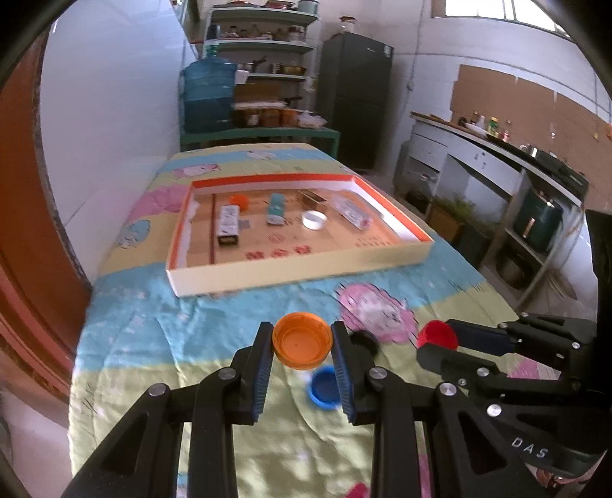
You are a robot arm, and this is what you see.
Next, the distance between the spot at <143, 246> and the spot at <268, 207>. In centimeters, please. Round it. That's roughly 18 centimeters.
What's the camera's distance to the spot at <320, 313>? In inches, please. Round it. Somewhere near 8 inches.
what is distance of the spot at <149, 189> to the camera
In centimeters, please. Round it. The spot at <149, 189> sits about 39 centimeters away.
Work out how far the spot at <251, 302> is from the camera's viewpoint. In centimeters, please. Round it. It's about 21 centimeters away.
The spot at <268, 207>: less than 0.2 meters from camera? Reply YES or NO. NO.
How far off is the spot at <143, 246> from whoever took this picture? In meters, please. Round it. I'd estimate 0.25 meters.
